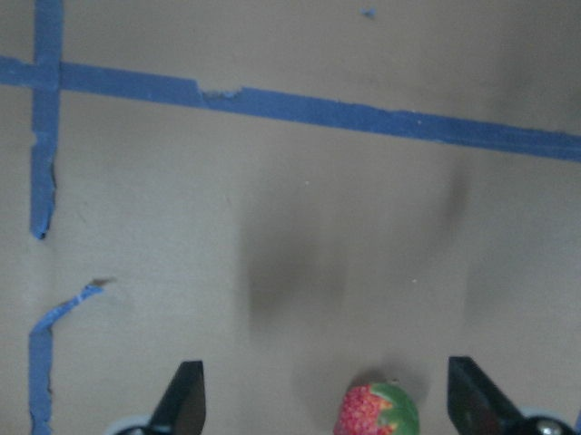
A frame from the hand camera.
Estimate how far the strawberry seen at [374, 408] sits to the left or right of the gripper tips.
Right: 0.8 inches

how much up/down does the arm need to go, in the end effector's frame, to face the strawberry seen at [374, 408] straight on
Down: 0.6 inches

